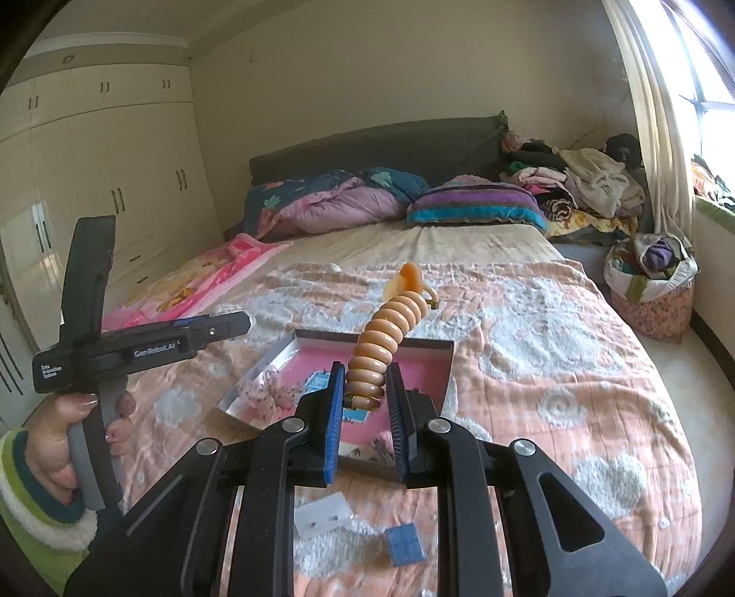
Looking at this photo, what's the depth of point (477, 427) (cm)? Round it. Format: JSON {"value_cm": 30}
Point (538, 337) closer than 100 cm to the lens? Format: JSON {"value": true}
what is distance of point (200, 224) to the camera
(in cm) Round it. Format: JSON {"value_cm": 251}
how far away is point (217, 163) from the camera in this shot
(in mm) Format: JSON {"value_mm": 2413}
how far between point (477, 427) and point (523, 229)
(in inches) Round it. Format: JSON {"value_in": 38}
